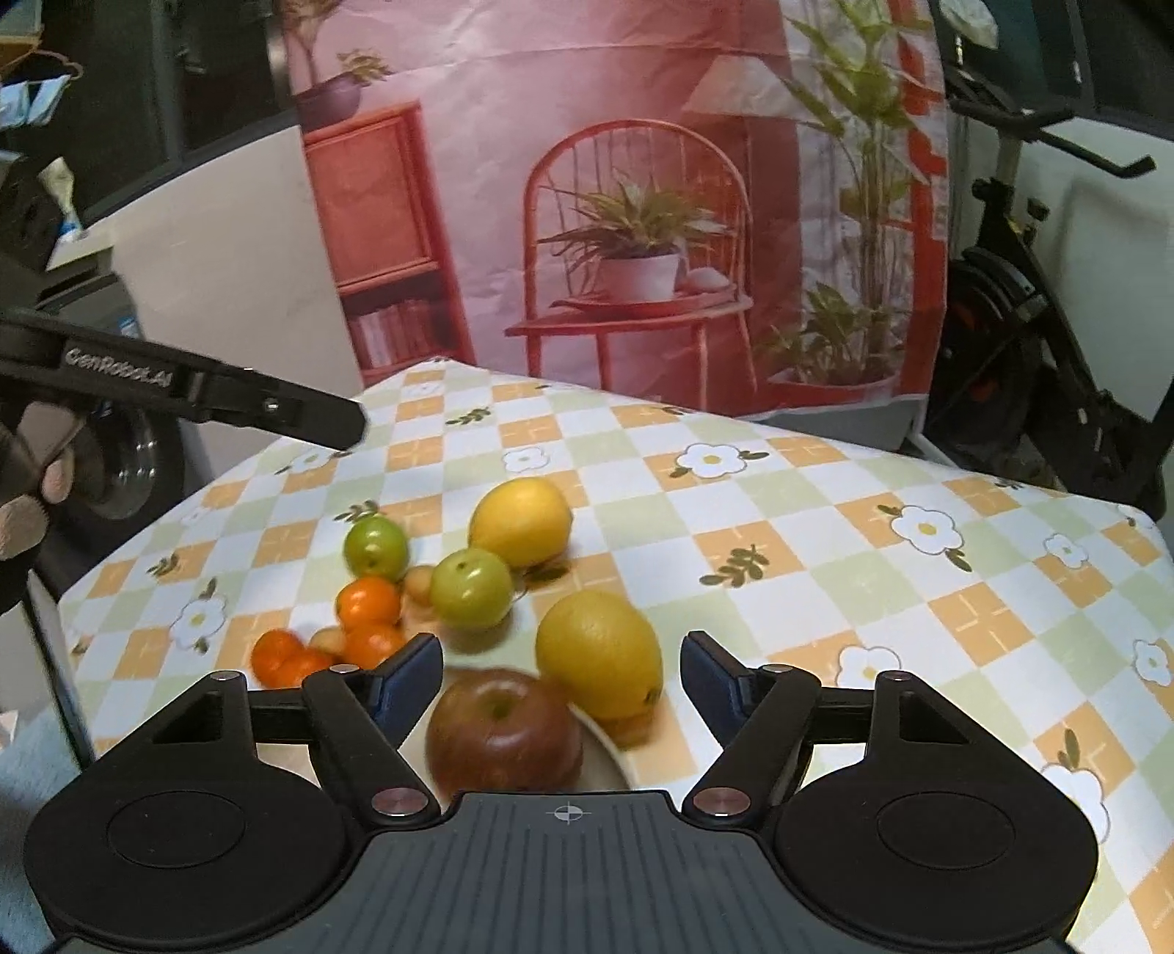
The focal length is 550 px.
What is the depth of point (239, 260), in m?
1.01
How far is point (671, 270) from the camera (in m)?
0.89
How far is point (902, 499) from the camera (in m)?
0.35
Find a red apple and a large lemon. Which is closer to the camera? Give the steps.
Red apple: at (503, 730), depth ≈ 18.4 cm
Large lemon: at (519, 521), depth ≈ 32.0 cm
Comparison: 18.4 < 32.0
Answer: red apple
